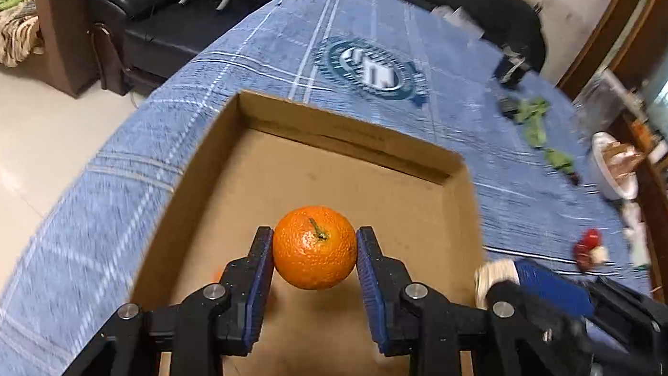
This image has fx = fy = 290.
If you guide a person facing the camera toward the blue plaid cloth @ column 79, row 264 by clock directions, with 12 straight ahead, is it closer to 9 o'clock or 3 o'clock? 3 o'clock
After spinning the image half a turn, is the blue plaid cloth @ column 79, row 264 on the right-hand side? yes
